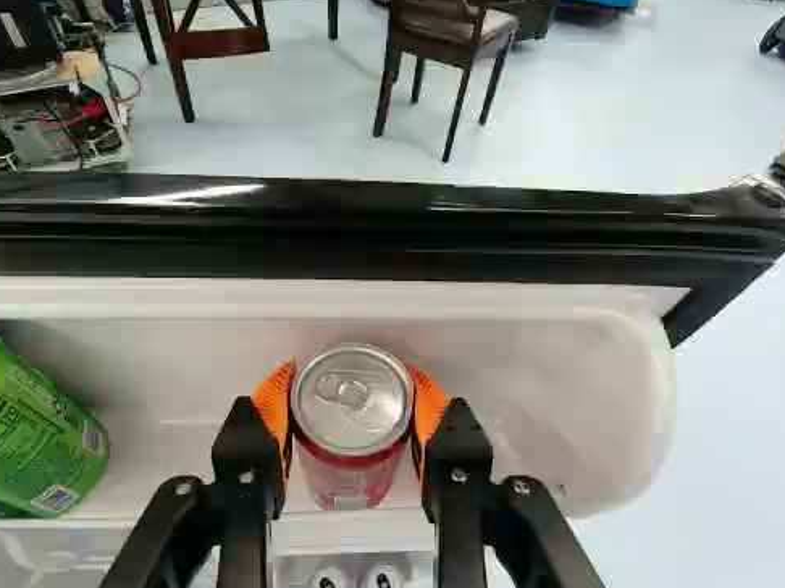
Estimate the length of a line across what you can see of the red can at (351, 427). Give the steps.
True span ≈ 4.5 cm
Edge pixels: (298, 427), (407, 427)
Apparent span = 407 - 298 = 109 px
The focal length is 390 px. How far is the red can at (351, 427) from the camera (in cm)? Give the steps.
Distance from the camera = focal length × true span / apparent span = 390 × 4.5 / 109 = 16.1 cm
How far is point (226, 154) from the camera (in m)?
1.62
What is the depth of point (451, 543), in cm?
10.5
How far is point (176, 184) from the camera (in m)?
0.13
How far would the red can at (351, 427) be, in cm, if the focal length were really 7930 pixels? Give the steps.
Distance from the camera = focal length × true span / apparent span = 7930 × 4.5 / 109 = 327.4 cm
